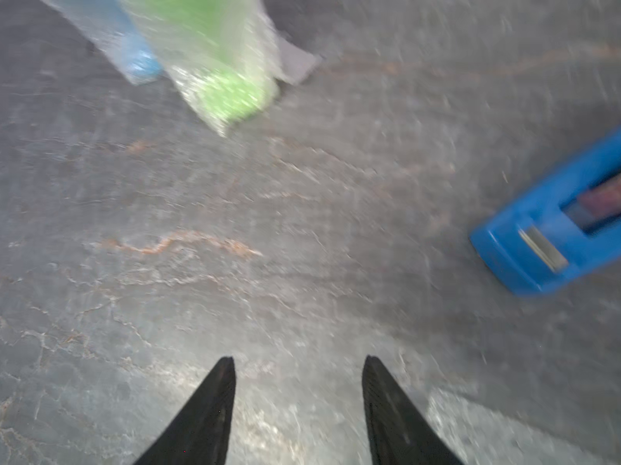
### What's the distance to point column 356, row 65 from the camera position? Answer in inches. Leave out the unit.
9.8

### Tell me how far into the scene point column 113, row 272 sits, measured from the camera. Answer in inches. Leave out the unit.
9.5

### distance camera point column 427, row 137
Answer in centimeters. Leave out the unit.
22.3

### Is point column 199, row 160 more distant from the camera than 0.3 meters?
no

